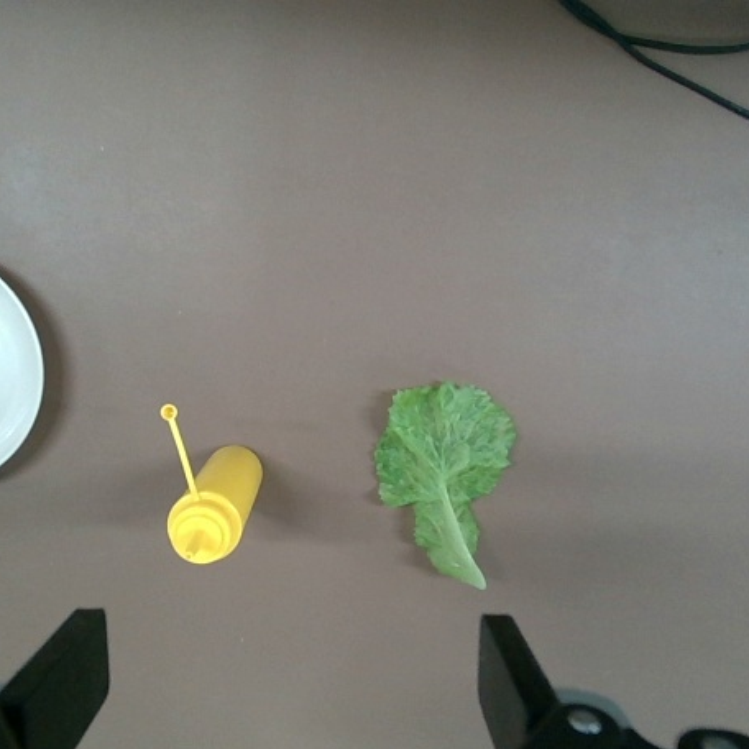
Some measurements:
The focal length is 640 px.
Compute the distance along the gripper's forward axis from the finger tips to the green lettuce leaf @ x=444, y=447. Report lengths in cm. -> 35.8 centimetres
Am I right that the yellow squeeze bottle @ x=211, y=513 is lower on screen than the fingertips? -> No
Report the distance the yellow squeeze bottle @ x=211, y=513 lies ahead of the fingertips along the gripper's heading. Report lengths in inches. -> 9.0 inches
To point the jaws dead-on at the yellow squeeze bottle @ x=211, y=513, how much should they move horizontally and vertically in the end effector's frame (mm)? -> Left by 67 millimetres, then down by 39 millimetres
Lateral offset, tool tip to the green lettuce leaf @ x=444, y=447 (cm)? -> Right by 9.9 centimetres
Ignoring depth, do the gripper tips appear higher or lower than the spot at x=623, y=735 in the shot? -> Higher
